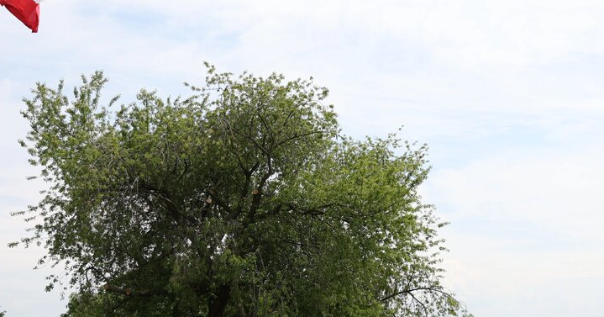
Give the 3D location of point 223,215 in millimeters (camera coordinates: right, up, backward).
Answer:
(-1686, -1236, -17685)

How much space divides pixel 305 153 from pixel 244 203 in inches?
68.8

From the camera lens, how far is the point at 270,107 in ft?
56.3

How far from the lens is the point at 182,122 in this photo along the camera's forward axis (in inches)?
687

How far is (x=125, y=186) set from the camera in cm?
1682

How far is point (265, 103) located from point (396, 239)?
4663mm

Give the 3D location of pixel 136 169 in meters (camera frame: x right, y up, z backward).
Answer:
(-3.43, -0.23, -17.07)

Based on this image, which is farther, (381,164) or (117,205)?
(381,164)

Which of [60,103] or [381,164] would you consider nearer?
[60,103]

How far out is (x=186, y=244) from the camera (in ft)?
55.1

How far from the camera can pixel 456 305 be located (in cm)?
2155

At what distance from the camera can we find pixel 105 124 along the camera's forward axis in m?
18.6

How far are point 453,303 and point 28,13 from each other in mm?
12655

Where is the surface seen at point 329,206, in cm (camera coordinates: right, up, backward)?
(59, -101, -1724)

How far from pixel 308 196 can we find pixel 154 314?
14.1ft

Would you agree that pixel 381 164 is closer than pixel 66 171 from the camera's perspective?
No

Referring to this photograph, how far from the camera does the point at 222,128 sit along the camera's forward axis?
17.1m

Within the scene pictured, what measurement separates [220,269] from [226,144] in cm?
280

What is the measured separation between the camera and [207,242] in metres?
16.2

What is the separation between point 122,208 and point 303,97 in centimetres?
442

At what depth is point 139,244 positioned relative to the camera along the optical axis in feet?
56.7
